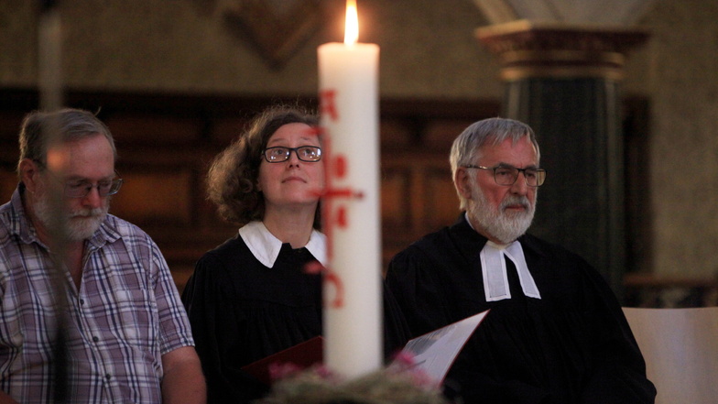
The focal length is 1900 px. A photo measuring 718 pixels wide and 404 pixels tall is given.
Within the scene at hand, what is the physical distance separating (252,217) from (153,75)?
1074 cm

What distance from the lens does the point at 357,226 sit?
2559 millimetres

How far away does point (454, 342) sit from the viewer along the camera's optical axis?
3770 mm

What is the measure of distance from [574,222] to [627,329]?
15.7 ft

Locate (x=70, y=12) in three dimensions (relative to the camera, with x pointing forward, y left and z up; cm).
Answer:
(1627, 248, 162)

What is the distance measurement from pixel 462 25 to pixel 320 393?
1559cm

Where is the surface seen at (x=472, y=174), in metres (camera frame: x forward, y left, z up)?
(6.44, -0.38, 0.09)

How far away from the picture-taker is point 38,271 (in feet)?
16.4

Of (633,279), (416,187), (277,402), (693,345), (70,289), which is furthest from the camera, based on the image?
(416,187)

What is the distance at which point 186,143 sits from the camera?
1759 centimetres

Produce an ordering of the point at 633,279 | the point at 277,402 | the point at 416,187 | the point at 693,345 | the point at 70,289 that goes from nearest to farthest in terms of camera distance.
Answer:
the point at 277,402 → the point at 70,289 → the point at 693,345 → the point at 633,279 → the point at 416,187

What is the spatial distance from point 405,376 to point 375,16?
1506 cm

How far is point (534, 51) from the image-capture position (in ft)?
35.5

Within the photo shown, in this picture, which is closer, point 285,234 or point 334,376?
point 334,376

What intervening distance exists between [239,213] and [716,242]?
1302 cm

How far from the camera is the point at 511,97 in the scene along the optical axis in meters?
11.1

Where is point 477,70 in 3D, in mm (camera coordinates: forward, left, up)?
(17984, -1124, 1241)

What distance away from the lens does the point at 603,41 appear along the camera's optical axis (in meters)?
10.8

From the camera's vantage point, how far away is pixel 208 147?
17.6 metres

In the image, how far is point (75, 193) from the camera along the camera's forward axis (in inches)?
201

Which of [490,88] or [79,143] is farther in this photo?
[490,88]

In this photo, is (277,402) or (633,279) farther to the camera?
(633,279)

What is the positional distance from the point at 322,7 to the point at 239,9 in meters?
0.82
